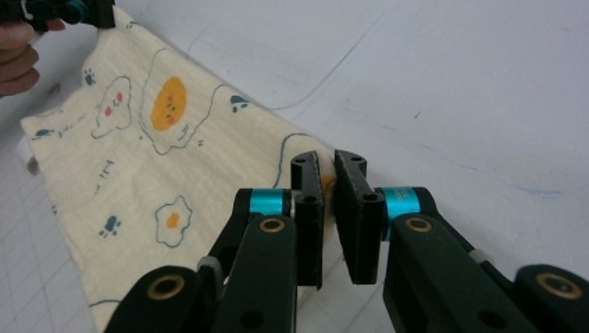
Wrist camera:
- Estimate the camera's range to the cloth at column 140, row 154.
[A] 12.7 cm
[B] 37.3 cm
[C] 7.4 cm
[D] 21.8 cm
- [D]
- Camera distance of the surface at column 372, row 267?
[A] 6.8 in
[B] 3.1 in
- [B]
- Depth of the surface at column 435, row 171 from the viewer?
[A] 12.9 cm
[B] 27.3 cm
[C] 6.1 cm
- [A]
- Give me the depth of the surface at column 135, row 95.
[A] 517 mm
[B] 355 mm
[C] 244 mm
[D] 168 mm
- [C]
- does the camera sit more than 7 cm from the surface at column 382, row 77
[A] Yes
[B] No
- [A]
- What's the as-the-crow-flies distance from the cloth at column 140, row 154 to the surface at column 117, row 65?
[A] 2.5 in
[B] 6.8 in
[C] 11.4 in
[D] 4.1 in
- [D]
